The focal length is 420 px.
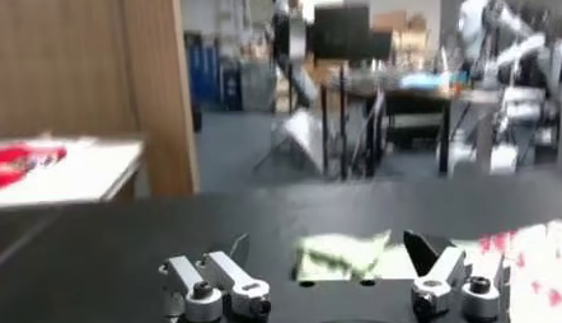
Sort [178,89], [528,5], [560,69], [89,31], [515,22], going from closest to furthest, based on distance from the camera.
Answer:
[178,89] < [89,31] < [560,69] < [515,22] < [528,5]

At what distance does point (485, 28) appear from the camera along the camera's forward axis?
2650 millimetres

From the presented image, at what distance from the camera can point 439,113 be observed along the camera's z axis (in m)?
4.06

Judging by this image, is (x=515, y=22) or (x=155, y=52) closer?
(x=155, y=52)

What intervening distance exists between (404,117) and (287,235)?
3813mm

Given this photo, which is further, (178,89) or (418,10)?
(418,10)

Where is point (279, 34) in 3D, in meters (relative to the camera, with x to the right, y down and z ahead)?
(-0.010, -0.943, 3.082)

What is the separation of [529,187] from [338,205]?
1.045 feet

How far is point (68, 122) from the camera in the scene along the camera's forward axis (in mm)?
1400

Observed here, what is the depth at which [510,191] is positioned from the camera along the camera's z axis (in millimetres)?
633

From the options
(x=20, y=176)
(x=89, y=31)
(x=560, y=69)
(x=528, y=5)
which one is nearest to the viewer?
(x=20, y=176)

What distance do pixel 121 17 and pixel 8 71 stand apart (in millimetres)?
369

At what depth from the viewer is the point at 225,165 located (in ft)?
12.15

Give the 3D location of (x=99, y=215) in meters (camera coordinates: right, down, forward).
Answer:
(-0.258, 0.077, 0.622)

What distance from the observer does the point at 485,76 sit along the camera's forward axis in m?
2.54

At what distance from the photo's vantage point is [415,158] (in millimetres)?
3678

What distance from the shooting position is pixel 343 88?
2.51 metres

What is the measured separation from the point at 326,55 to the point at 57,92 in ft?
4.61

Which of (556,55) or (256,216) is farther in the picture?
(556,55)

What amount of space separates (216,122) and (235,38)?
8.523 ft

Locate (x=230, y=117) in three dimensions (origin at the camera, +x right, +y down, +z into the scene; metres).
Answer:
(-0.696, -0.624, 5.945)

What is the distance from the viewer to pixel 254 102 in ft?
20.97

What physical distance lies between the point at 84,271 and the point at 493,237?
472 mm
